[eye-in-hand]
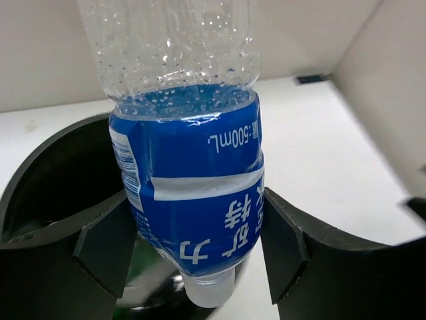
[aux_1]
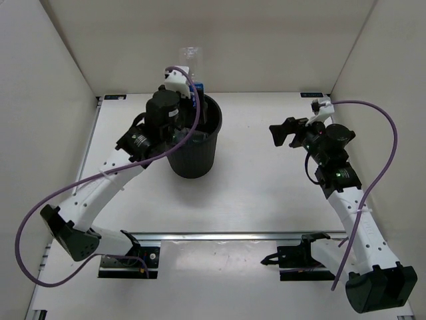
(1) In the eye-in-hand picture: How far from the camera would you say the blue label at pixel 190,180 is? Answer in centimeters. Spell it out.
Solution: Nine centimetres
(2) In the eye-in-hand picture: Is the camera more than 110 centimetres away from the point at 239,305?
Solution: No
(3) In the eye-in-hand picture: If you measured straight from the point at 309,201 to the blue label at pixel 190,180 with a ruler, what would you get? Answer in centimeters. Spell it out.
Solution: Fifty-five centimetres
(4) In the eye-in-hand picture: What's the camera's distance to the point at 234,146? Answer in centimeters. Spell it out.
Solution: Nine centimetres
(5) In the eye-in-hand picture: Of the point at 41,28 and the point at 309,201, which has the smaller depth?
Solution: The point at 41,28
